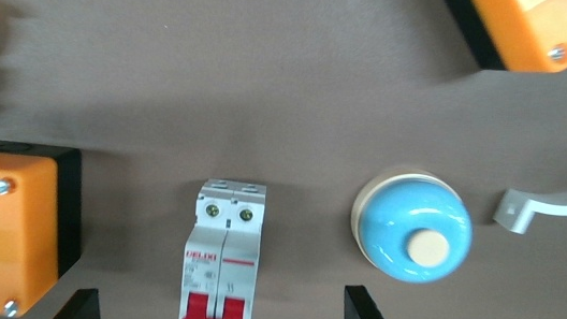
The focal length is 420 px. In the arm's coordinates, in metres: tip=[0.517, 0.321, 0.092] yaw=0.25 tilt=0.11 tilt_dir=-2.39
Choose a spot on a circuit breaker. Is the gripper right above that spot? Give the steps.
Circuit breaker: at (222, 258)
Where the gripper would land: (232, 257)
Error right in the image: about -0.004 m
Error up in the image: about -0.001 m
Image right, in the arm's axes = (cos(yaw), sin(yaw)) = (cos(0.25), sin(0.25)) = (0.969, 0.247)
Image up, in the arm's axes = (-sin(yaw), cos(yaw)) = (-0.247, 0.969)
Move = error right * image right + error up * image up = -0.004 * (0.969, 0.247) + (-0.001) * (-0.247, 0.969) = (-0.004, -0.002) m
New position = tip + move = (0.517, 0.321) + (-0.004, -0.002) = (0.513, 0.319) m
Distance to move = sqrt((-0.004)^2 + (-0.002)^2) = 0.004 m
Lined up (within 0.02 m)? 0.004 < 0.02, so yes
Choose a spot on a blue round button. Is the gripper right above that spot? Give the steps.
Blue round button: at (410, 230)
Where the gripper would land: (232, 257)
Error right in the image: about 0.090 m
Error up in the image: about 0.004 m
Image right, in the arm's axes = (cos(yaw), sin(yaw)) = (cos(0.25), sin(0.25)) = (0.969, 0.247)
Image up, in the arm's axes = (-sin(yaw), cos(yaw)) = (-0.247, 0.969)
Move = error right * image right + error up * image up = 0.090 * (0.969, 0.247) + 0.004 * (-0.247, 0.969) = (0.086, 0.026) m
New position = tip + move = (0.517, 0.321) + (0.086, 0.026) = (0.603, 0.347) m
Distance to move = sqrt(0.086^2 + 0.026^2) = 0.090 m
Lined up (within 0.02 m)? 0.090 >= 0.02, so no
